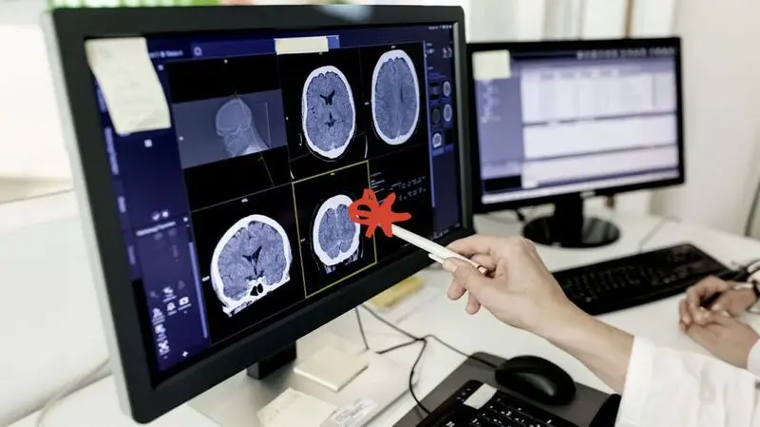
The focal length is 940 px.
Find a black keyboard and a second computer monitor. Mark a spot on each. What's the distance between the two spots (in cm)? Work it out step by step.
Black keyboard: pixel (637, 279), depth ≈ 181.7 cm
Second computer monitor: pixel (573, 127), depth ≈ 198.5 cm
Offset in the image plane ≈ 32.1 cm
Depth offset = 198.5 - 181.7 = 16.8 cm
Distance = sqrt(offset in the image plane^2 + depth offset^2) = sqrt(32.1^2 + 16.8^2) = 36.2 cm
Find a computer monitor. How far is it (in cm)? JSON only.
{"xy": [253, 171], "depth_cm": 127.0}
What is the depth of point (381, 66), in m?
1.423
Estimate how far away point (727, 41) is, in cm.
250.9
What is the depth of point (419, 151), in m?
1.514
